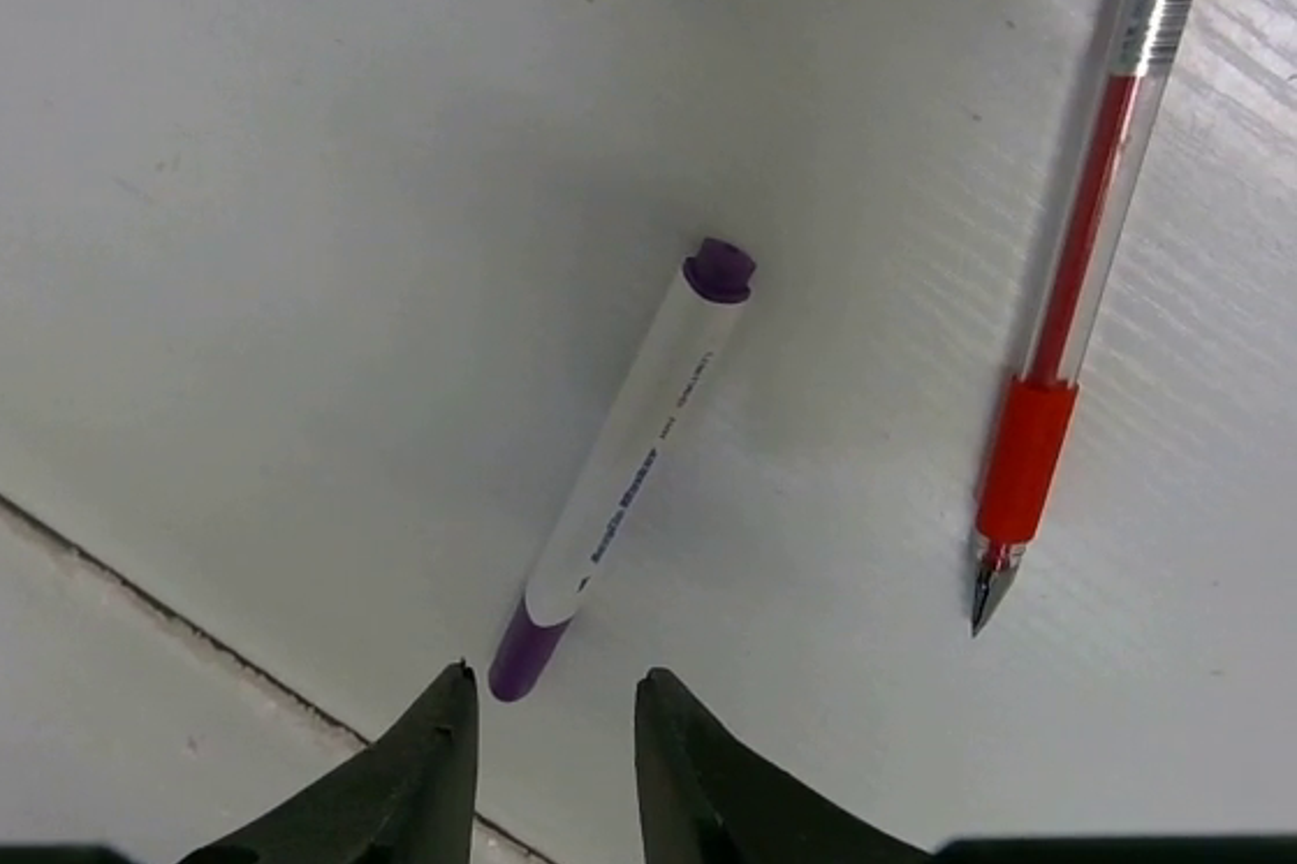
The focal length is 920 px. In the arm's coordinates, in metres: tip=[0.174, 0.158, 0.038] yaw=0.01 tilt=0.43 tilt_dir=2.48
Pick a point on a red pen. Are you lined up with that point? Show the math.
Red pen: pixel (1068, 332)
Where the gripper would land: (648, 510)
Gap right in the image ≈ 0.068 m
Gap up in the image ≈ 0.049 m
Image right, in the arm's axes = (cos(yaw), sin(yaw)) = (cos(0.01), sin(0.01)) = (1.000, 0.010)
Image up, in the arm's axes = (-sin(yaw), cos(yaw)) = (-0.010, 1.000)
Move = gap right · image right + gap up · image up = 0.068 · (1.000, 0.010) + 0.049 · (-0.010, 1.000) = (0.068, 0.050) m
New position = tip + move = (0.174, 0.158) + (0.068, 0.050) = (0.242, 0.208) m
Length of the move = √(0.068² + 0.050²) = 0.084 m
Lined up (within 0.02 m)? 0.084 ≥ 0.02, so no
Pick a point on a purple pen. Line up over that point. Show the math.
Purple pen: pixel (619, 464)
Where the gripper would land: (648, 510)
Gap right in the image ≈ -0.006 m
Gap up in the image ≈ 0.010 m
Image right, in the arm's axes = (cos(yaw), sin(yaw)) = (cos(0.01), sin(0.01)) = (1.000, 0.010)
Image up, in the arm's axes = (-sin(yaw), cos(yaw)) = (-0.010, 1.000)
Move = gap right · image right + gap up · image up = -0.006 · (1.000, 0.010) + 0.010 · (-0.010, 1.000) = (-0.006, 0.010) m
New position = tip + move = (0.174, 0.158) + (-0.006, 0.010) = (0.168, 0.168) m
Length of the move = √((-0.006)² + 0.010²) = 0.012 m
Already lined up (within 0.02 m)? 0.012 < 0.02, so yes
